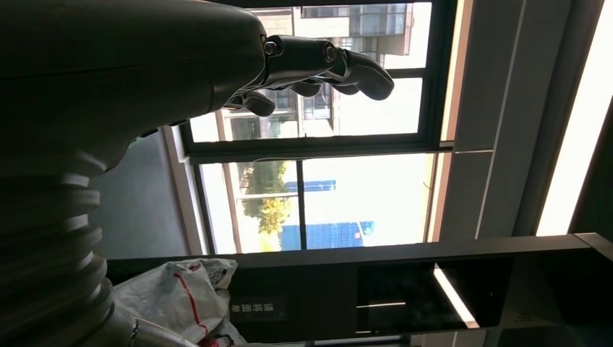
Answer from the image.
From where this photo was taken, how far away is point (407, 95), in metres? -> It's roughly 2.450 metres from the lens.
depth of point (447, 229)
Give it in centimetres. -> It's about 266.9 centimetres away.
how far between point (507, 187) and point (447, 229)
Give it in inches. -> About 22.8 inches apart.
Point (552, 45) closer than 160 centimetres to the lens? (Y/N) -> N
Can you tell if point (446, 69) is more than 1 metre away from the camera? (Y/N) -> Y
